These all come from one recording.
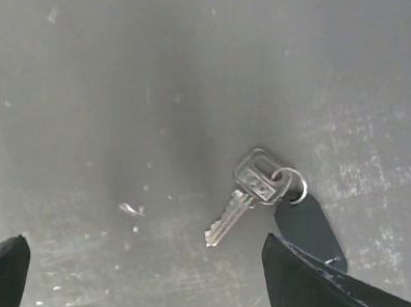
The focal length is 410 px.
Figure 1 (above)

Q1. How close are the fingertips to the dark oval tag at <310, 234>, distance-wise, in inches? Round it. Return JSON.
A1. {"answer_in": 3}

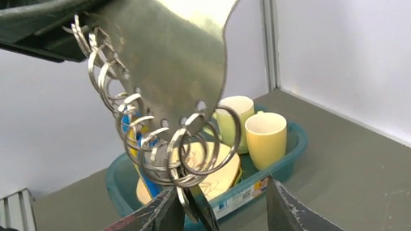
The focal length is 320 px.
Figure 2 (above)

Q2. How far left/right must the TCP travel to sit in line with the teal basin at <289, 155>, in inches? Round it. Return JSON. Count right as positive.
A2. {"right_in": 4}

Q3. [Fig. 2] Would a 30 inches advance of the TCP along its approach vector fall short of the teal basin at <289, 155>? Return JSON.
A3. {"answer": false}

